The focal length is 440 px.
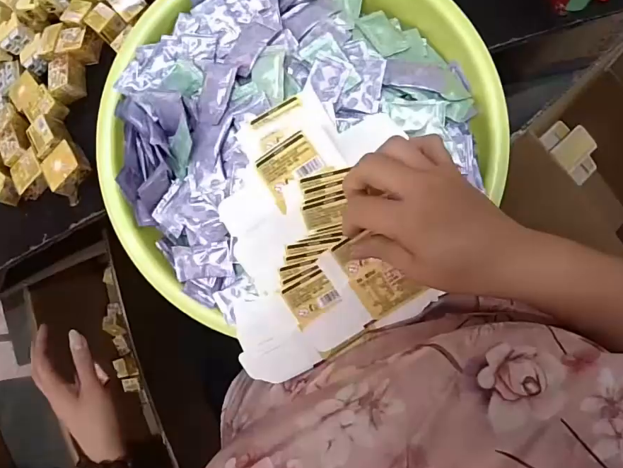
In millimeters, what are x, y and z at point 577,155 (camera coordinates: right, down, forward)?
(651, -192, 909)

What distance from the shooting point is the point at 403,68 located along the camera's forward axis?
1.155 feet

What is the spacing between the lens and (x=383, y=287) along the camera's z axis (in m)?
0.338

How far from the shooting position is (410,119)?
1.117ft

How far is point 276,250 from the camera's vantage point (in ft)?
1.111

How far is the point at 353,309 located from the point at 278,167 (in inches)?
4.96

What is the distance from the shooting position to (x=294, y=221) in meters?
0.331

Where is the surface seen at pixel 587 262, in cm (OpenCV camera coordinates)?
(17.5, 1.9, 23.5)

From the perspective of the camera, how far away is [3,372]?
116.9 cm

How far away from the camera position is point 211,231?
0.357m

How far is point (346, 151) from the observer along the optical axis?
324 mm

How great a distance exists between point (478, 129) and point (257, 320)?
24.9cm

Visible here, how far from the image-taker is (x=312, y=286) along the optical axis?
335 mm

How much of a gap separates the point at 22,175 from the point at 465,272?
0.517 meters

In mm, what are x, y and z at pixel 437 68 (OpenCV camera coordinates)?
(110, -145, 350)
